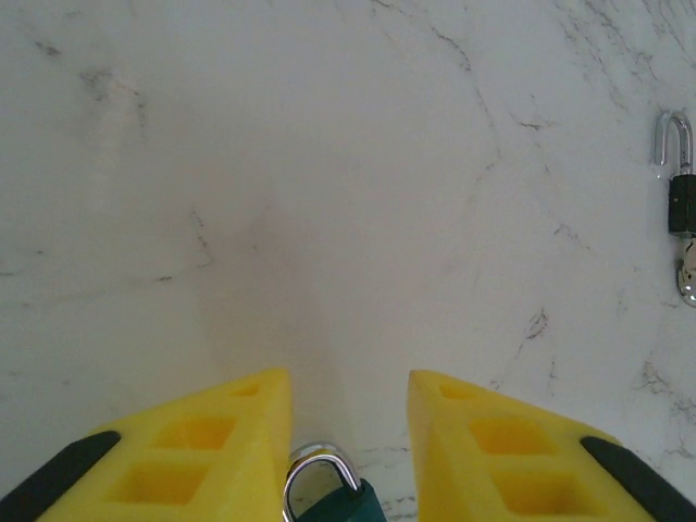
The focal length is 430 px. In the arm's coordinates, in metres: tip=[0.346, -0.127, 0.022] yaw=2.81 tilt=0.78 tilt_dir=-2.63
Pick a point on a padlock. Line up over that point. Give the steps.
Padlock: at (353, 502)
Spot straight below the gripper: (322, 379)
Error right in the picture ≈ 0.005 m
Error up in the picture ≈ -0.028 m
Picture right, in the arm's axes = (cos(yaw), sin(yaw)) = (cos(2.81), sin(2.81)) = (-0.946, 0.326)
Picture up, in the arm's axes = (-sin(yaw), cos(yaw)) = (-0.326, -0.946)
Move = error right · picture right + error up · picture up = 0.005 · (-0.946, 0.326) + (-0.028) · (-0.326, -0.946) = (0.004, 0.028) m
New position = tip + move = (0.346, -0.127) + (0.004, 0.028) = (0.350, -0.099) m
Distance to move = √(0.004² + 0.028²) = 0.028 m
Lined up before the move (within 0.02 m)? 0.028 ≥ 0.02, so no
